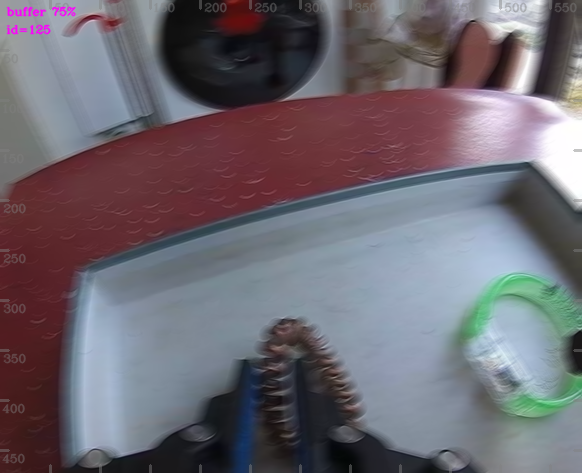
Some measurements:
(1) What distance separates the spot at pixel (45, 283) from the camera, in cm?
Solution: 18.9 centimeters.
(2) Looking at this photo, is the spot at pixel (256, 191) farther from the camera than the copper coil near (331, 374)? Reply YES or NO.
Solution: YES.
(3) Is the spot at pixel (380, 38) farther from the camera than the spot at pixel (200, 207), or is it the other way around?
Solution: The spot at pixel (380, 38).
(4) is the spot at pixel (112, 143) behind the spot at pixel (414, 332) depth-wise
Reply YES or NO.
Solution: YES.
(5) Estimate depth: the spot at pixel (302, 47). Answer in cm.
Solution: 93.3 centimeters.
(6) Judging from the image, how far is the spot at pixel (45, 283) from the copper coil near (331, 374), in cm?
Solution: 20.3 centimeters.
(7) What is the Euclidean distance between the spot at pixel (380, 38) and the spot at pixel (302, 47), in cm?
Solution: 27.3 centimeters.
